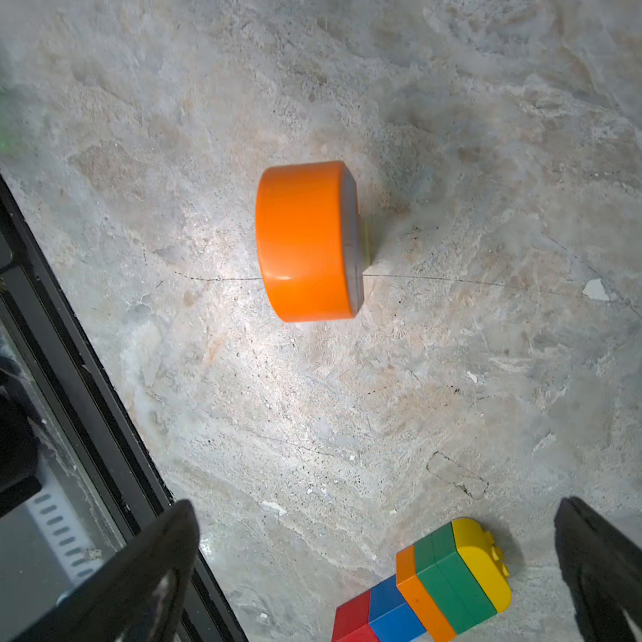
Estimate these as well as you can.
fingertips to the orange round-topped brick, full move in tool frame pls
From the current fingertip position, the orange round-topped brick is reached by moving 23 mm to the left, 60 mm up and 68 mm forward.
